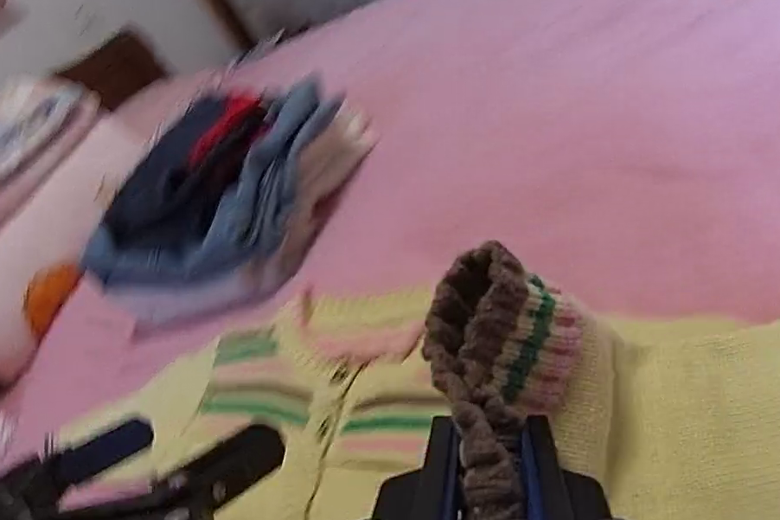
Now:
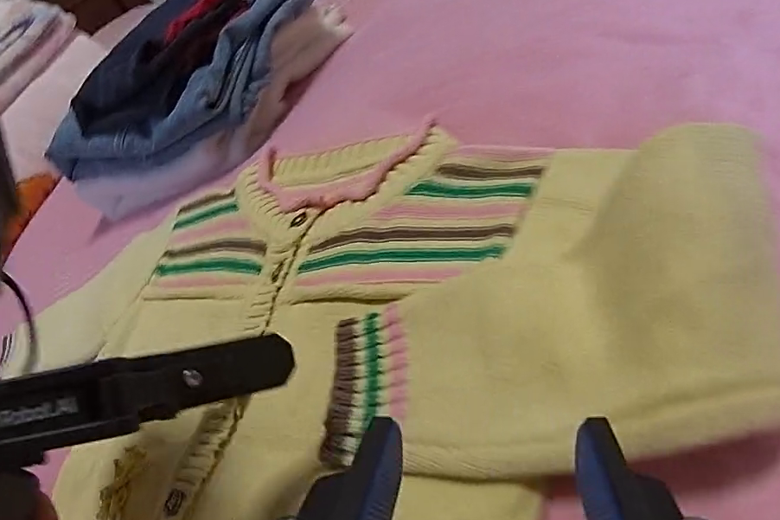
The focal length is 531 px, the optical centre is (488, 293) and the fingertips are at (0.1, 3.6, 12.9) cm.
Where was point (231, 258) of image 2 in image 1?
[274, 403]
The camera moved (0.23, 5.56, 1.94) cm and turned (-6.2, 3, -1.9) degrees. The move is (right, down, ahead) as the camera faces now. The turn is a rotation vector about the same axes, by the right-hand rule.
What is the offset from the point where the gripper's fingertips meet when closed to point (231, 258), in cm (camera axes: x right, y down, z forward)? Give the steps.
In image 1: (274, 403)
Lens distortion: too large to triangulate
Depth ≈ 30.9 cm
Right of the camera ≈ -16.3 cm
Down from the camera ≈ -2.2 cm
Offset = (right, down, depth) − fingertips = (-16.3, -2.2, 30.9) − (0.1, 3.6, 12.9) = (-16.4, -5.8, 18.0) cm
Would closing now pinch that exact spot? no
